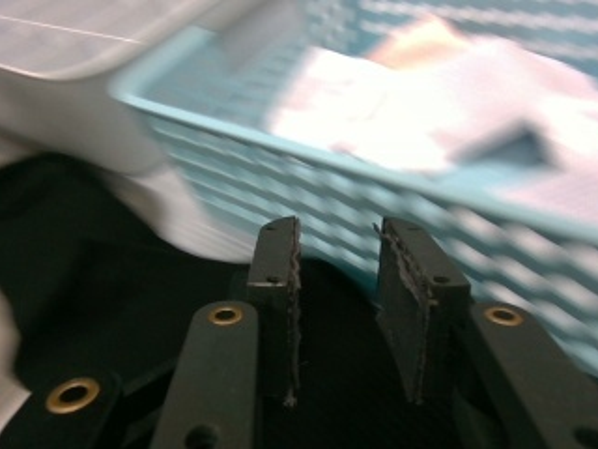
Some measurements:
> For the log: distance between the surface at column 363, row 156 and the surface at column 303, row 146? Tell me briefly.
I'd say 102 mm.
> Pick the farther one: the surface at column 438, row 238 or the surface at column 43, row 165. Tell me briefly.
The surface at column 43, row 165 is the farther one.
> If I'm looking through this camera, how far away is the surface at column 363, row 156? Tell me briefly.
The camera is 226 mm from the surface at column 363, row 156.
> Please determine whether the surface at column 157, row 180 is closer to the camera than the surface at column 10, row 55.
yes
